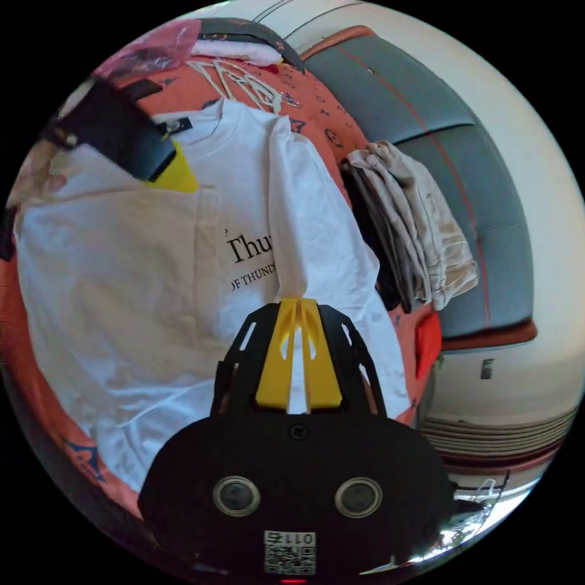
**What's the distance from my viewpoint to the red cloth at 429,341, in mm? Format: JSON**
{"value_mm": 522}

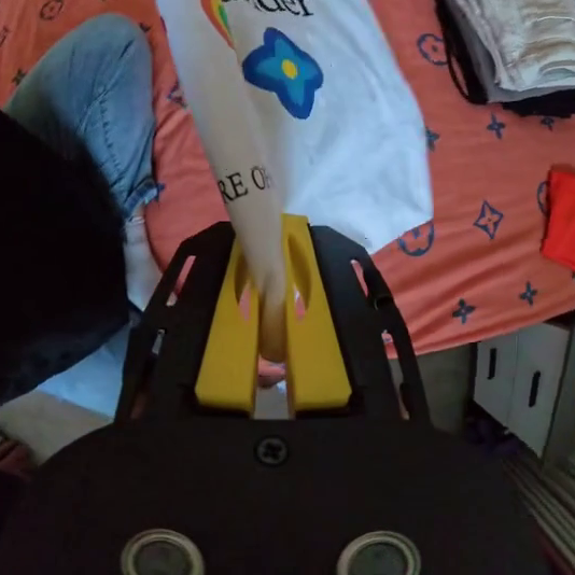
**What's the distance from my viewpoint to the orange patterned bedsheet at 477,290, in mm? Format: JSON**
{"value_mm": 565}

